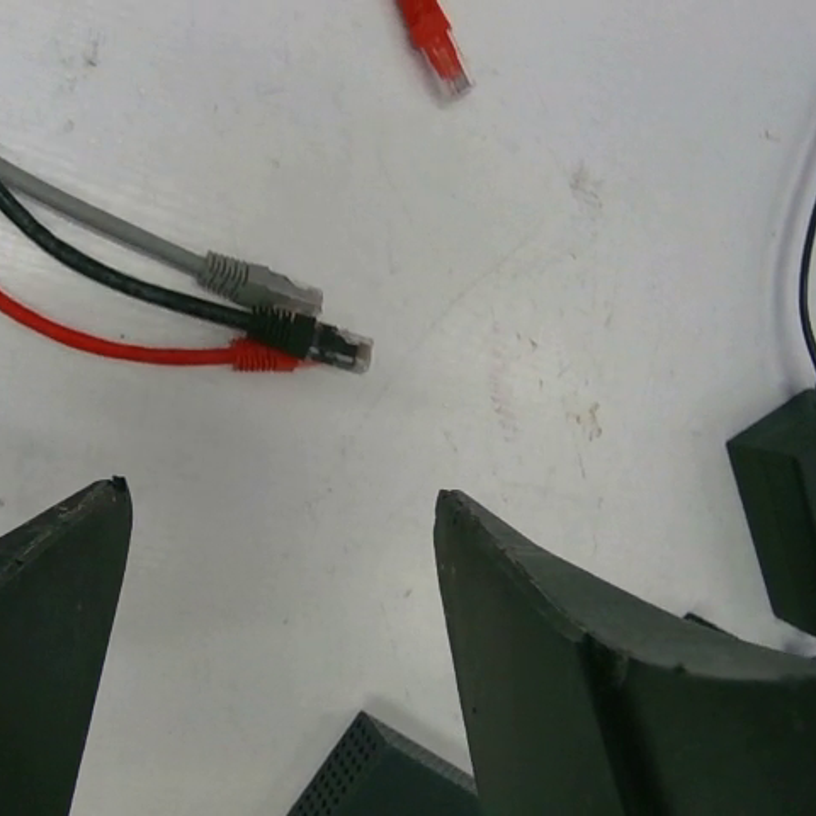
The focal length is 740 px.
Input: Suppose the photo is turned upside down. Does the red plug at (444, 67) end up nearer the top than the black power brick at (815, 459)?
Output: no
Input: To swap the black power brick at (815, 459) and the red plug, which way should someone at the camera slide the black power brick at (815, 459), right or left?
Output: left
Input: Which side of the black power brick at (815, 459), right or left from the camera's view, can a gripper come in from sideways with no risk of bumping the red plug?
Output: right
